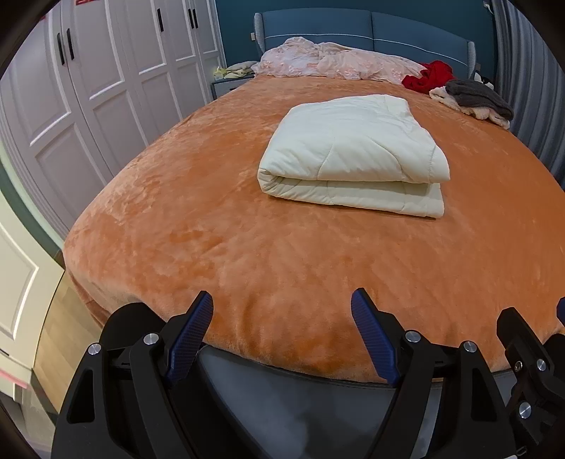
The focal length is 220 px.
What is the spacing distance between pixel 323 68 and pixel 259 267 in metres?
1.423

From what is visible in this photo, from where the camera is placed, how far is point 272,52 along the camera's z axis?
119.9 centimetres

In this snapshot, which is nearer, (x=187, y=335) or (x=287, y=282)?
(x=187, y=335)

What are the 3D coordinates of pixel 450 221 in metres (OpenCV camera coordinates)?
(0.249, -0.024, 0.257)

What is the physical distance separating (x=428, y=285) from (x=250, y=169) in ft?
1.097

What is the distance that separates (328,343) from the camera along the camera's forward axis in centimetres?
18.5

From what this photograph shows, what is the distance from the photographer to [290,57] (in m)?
1.126

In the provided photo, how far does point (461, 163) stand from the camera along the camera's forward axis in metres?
0.366

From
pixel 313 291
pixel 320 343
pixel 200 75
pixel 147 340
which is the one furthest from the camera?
pixel 200 75

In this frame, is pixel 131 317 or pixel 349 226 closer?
pixel 131 317

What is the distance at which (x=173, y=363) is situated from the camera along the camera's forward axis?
61 millimetres

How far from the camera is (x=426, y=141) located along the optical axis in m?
0.213

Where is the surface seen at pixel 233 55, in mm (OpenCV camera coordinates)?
(-497, -1796, 1569)

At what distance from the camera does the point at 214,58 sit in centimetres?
149.8

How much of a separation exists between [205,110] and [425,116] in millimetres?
839

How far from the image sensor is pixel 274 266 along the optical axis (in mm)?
239

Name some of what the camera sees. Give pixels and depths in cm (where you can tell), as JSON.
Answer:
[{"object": "pink crumpled duvet", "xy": [335, 59], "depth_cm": 104.8}, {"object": "cream quilted garment", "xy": [353, 155], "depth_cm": 23.6}, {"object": "blue headboard", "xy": [371, 28]}, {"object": "orange bed cover", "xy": [211, 247], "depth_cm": 26.3}]

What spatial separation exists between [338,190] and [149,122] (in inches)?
56.48
